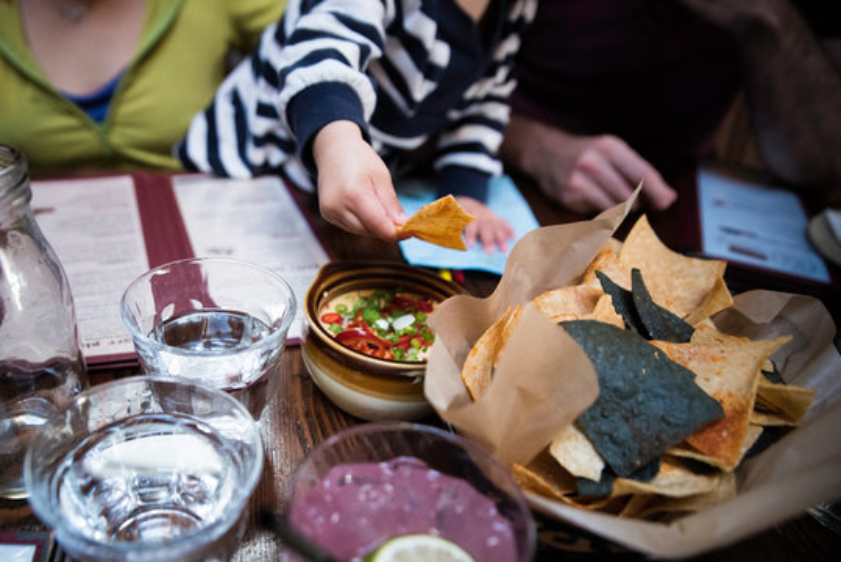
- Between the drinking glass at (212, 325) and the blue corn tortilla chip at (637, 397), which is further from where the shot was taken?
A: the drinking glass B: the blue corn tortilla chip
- A: the drinking glass
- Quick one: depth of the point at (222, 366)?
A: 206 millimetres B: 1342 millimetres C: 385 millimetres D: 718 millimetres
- C: 385 millimetres
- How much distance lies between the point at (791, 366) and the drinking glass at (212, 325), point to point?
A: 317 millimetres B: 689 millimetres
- A: 317 millimetres
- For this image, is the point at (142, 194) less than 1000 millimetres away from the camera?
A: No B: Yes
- B: Yes
